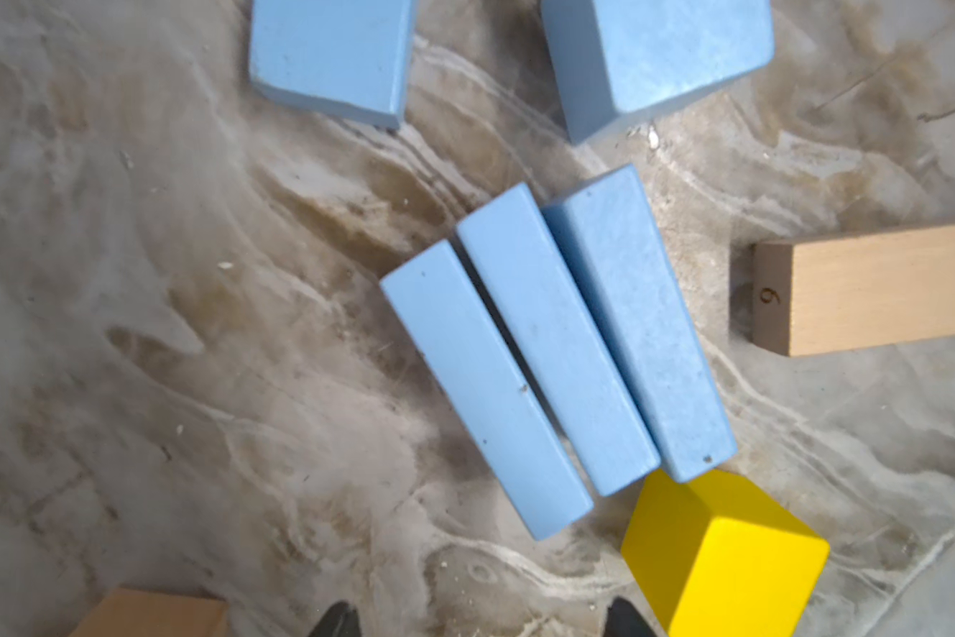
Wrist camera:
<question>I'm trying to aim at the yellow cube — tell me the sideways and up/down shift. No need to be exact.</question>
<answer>52 millimeters right and 3 millimeters up in the tool frame.</answer>
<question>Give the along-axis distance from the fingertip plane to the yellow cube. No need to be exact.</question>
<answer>That'd be 11 millimeters.</answer>
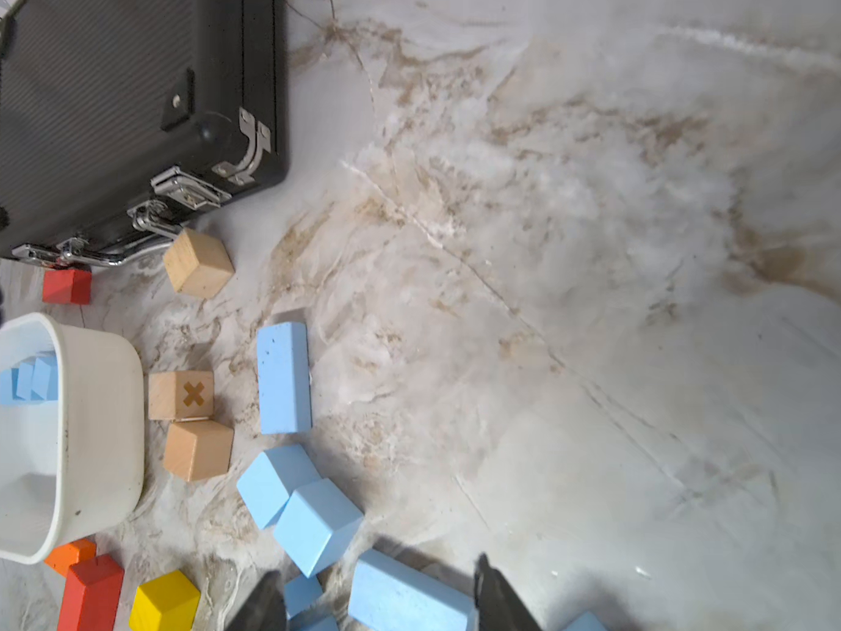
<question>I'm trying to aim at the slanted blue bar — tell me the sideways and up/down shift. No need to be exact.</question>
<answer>12 millimeters right and 99 millimeters down in the tool frame.</answer>
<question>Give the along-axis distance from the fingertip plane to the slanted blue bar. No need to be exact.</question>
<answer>That'd be 61 millimeters.</answer>
